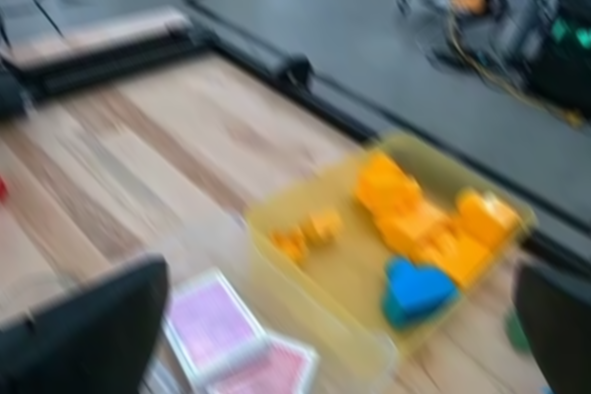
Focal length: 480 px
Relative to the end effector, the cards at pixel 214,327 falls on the left.
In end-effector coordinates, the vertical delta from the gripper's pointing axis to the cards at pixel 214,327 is 173 mm down.
